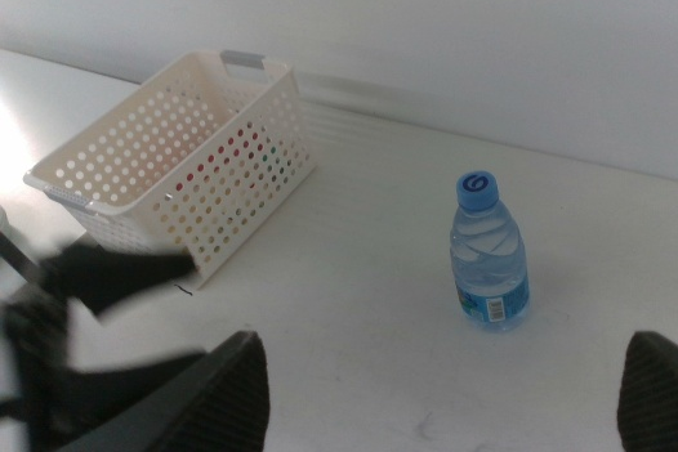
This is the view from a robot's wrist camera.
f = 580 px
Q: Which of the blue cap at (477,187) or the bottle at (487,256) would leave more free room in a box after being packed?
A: The blue cap.
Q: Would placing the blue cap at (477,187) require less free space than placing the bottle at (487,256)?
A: Yes.
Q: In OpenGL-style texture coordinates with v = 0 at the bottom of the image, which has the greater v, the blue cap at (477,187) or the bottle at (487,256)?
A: The blue cap.
